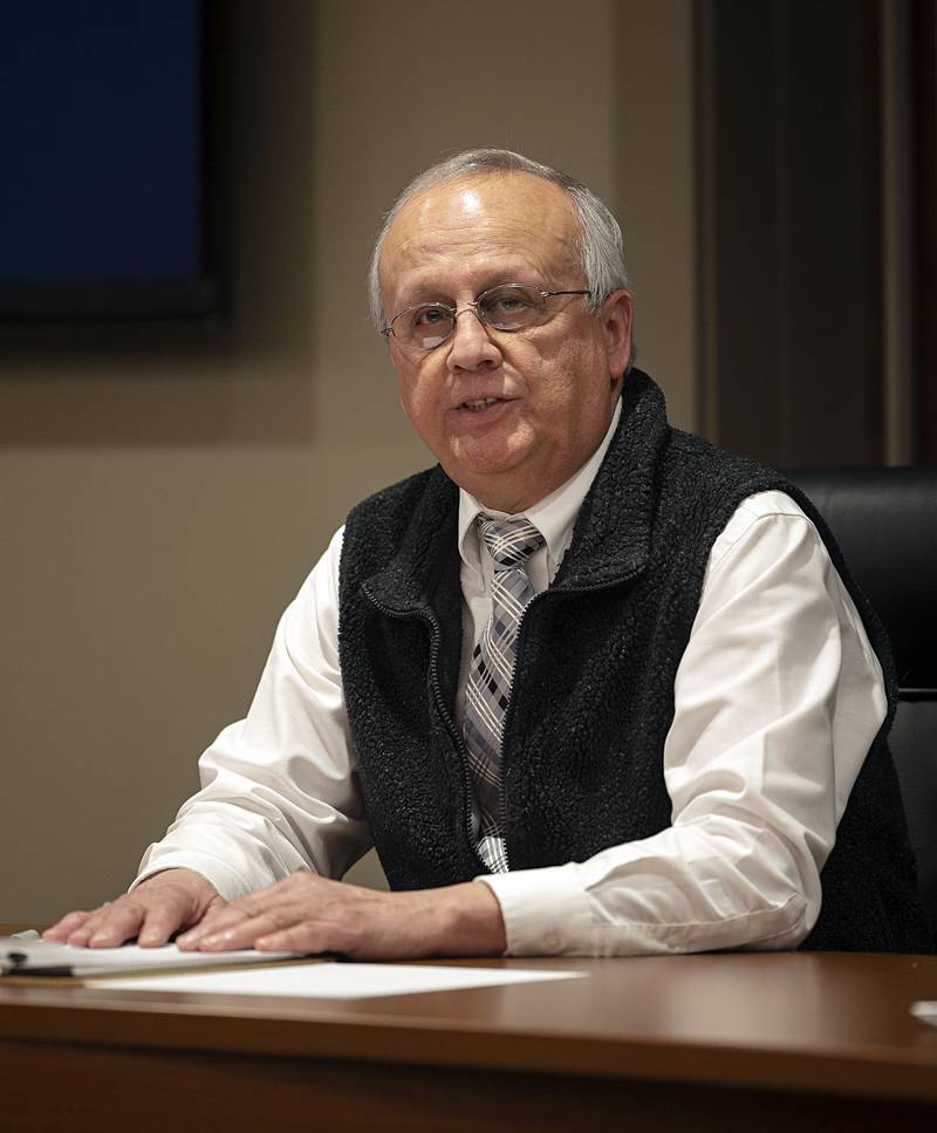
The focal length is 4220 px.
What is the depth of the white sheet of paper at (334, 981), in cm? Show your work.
Opposite edges: (89, 981), (552, 981)
Actual span ≈ 26.2 cm
Apparent span = 552 − 89 = 463 px
Depth = focal length × actual span / apparent span = 4220 × 26.2 / 463 = 238.8 cm
